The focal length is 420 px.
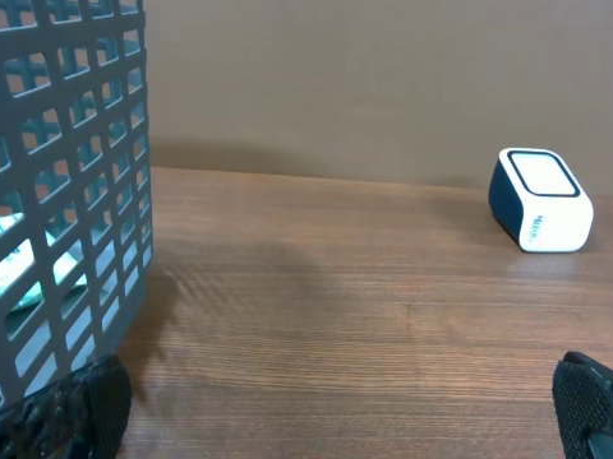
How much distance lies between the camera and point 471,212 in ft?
1.790

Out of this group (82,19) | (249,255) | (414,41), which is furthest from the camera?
(414,41)

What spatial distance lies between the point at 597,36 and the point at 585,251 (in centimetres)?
28.0

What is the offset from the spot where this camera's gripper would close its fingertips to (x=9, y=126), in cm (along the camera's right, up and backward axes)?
(-11.9, 7.3, -7.0)

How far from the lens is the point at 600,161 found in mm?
581

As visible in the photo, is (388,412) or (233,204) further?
(233,204)

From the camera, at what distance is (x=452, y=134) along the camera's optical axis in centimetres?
58.1

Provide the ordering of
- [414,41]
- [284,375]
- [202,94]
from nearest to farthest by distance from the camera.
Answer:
[284,375] < [414,41] < [202,94]

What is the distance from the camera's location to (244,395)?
0.292m

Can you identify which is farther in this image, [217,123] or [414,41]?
[217,123]

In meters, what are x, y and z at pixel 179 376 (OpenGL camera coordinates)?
(-0.091, -0.106, -0.306)

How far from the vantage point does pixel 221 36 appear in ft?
1.776

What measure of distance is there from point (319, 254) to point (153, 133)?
333 mm

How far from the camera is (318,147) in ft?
2.001

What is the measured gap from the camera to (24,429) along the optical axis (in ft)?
0.225

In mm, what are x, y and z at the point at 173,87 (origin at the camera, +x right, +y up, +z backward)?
(-180, 194, -582)

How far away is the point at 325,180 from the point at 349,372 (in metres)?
0.352

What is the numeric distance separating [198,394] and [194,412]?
0.014 metres

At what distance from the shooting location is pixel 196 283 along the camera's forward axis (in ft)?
1.314

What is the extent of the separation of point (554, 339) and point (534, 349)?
1.09 inches

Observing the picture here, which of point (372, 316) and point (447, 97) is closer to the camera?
point (372, 316)

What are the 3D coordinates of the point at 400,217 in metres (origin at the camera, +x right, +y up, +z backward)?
(0.121, 0.016, -0.525)

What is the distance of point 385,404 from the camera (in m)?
0.286

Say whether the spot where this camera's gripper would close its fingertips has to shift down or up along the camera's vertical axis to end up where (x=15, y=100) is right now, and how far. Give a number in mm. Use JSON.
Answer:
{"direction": "up", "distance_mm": 83}

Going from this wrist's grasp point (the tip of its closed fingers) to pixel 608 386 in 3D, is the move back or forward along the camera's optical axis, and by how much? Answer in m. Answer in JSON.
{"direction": "back", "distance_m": 0.022}

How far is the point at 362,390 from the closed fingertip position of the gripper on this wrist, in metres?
0.221

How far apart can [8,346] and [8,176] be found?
6.8cm
